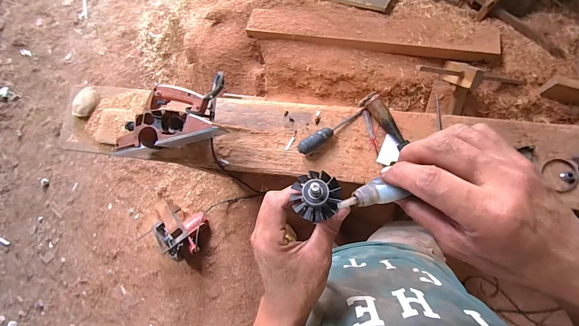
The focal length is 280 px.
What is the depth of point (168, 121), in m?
0.677
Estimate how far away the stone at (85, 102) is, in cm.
83.5
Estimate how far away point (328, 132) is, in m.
0.714
